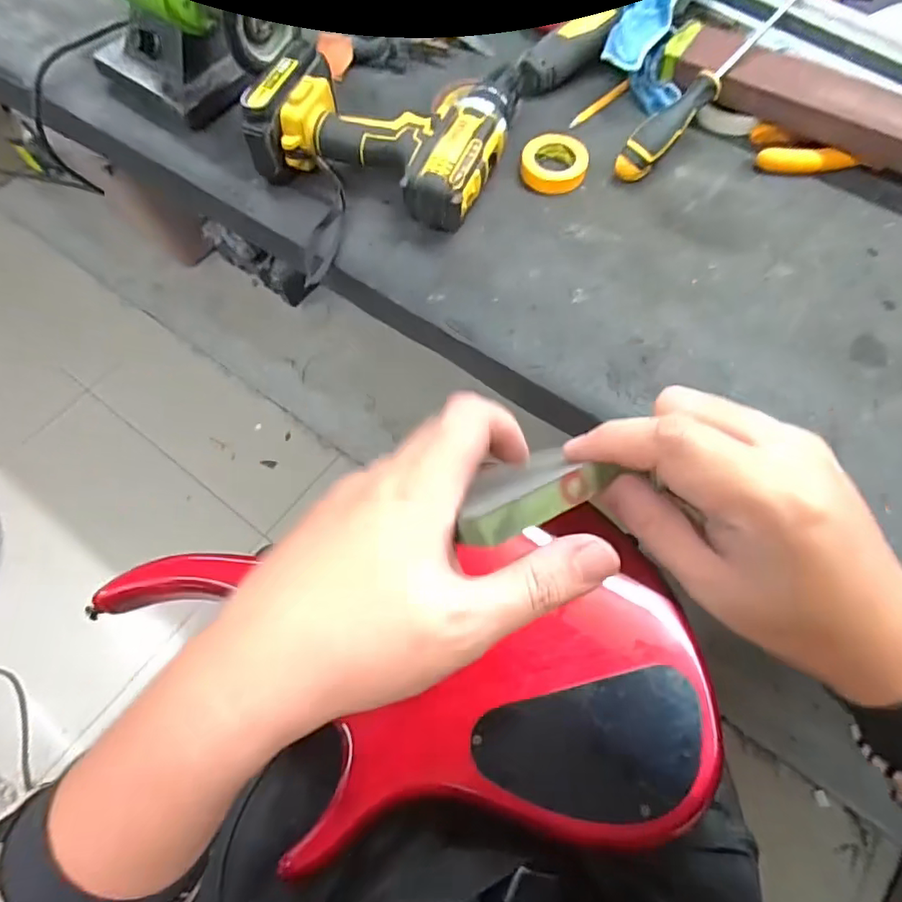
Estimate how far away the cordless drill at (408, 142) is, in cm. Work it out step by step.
Endpoints: (247, 89), (499, 160)
Physical size ≈ 23.8 cm
Size in the image = √((499 - 247)² + (160 - 89)²) = 262 px
Focal length ≈ 540 px
Depth = focal length × physical size / size in the image = 540 × 23.8 / 262 = 49.1 cm
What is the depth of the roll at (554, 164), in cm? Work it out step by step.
Endpoints: (519, 164), (589, 164)
Physical size ≈ 6.4 cm
Size in the image = 589 - 519 = 70 px
Depth = focal length × physical size / size in the image = 540 × 6.4 / 70 = 49.4 cm
